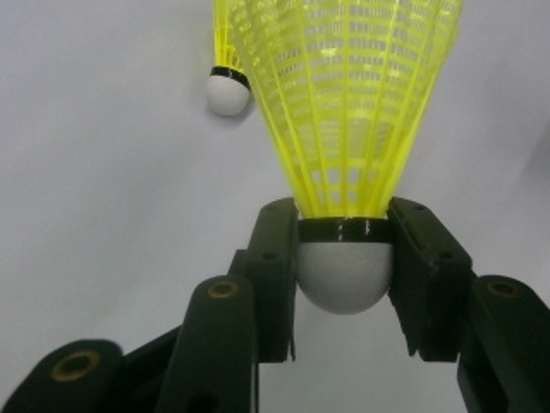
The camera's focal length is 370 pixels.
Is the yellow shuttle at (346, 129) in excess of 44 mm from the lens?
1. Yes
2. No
1
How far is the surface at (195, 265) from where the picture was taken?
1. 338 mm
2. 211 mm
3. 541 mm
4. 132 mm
2
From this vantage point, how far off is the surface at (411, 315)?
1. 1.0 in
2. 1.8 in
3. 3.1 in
3
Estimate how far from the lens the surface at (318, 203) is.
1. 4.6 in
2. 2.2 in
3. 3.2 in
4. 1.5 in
3
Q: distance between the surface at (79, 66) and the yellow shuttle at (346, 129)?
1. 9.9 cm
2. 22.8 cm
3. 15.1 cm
2
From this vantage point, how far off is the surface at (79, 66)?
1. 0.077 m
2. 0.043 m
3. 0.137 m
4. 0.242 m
4
